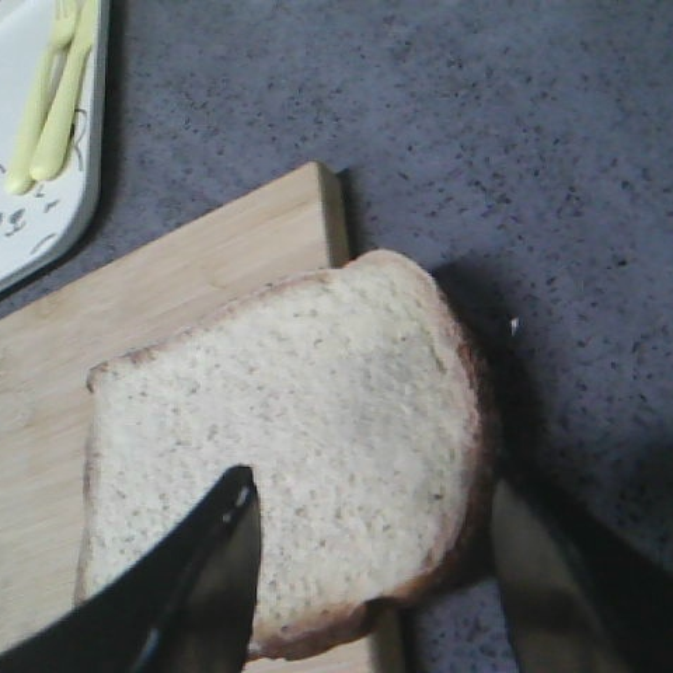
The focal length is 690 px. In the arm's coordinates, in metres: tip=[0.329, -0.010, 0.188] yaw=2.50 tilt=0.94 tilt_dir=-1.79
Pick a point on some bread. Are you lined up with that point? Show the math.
Bread: at (335, 382)
Going straight down, the gripper lands at: (540, 565)
Error right in the image ≈ -0.042 m
Error up in the image ≈ 0.049 m
Image right, in the arm's axes = (cos(yaw), sin(yaw)) = (cos(2.50), sin(2.50)) = (-0.801, 0.598)
Image up, in the arm's axes = (-sin(yaw), cos(yaw)) = (-0.598, -0.801)
Move = error right × image right + error up × image up = -0.042 × (-0.801, 0.598) + 0.049 × (-0.598, -0.801) = (0.004, -0.064) m
Goal = tip + move = (0.329, -0.010) + (0.004, -0.064) = (0.333, -0.074) m
Distance to move = √(0.004² + (-0.064)²) = 0.064 m
Lined up (within 0.02 m)? 0.064 ≥ 0.02, so no
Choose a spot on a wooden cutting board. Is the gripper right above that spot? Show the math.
Wooden cutting board: at (4, 398)
Going straight down, the gripper lands at: (540, 565)
Error right in the image ≈ -0.221 m
Error up in the image ≈ 0.085 m
Image right, in the arm's axes = (cos(yaw), sin(yaw)) = (cos(2.50), sin(2.50)) = (-0.801, 0.598)
Image up, in the arm's axes = (-sin(yaw), cos(yaw)) = (-0.598, -0.801)
Move = error right × image right + error up × image up = -0.221 × (-0.801, 0.598) + 0.085 × (-0.598, -0.801) = (0.126, -0.200) m
Goal = tip + move = (0.329, -0.010) + (0.126, -0.200) = (0.455, -0.210) m
Distance to move = √(0.126² + (-0.200)²) = 0.236 m
Lined up (within 0.02 m)? 0.236 ≥ 0.02, so no
